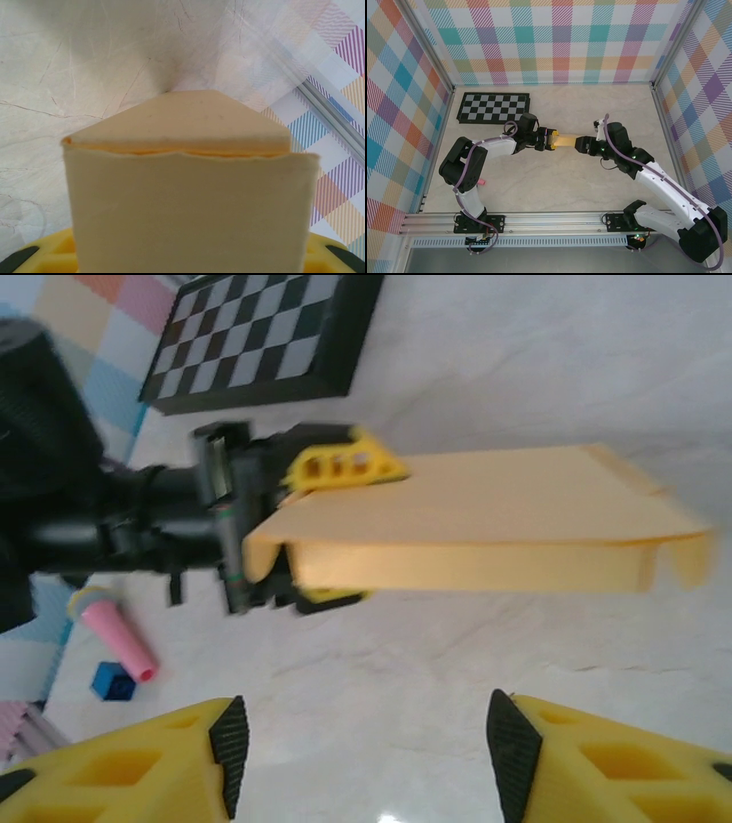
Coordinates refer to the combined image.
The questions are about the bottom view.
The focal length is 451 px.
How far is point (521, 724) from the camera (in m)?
0.075
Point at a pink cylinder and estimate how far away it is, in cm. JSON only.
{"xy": [114, 638], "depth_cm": 50.3}
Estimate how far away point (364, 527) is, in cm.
16.2
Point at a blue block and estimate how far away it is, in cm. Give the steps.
Location: (111, 681)
Edges: (93, 680), (136, 683)
Span in pixels = √((136 − 93)² + (683 − 680)²) = 43 px
Real span ≈ 4.5 cm
Depth = focal length × real span / span in pixels = 451 × 4.5 / 43 = 47.2 cm
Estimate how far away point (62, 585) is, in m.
0.671
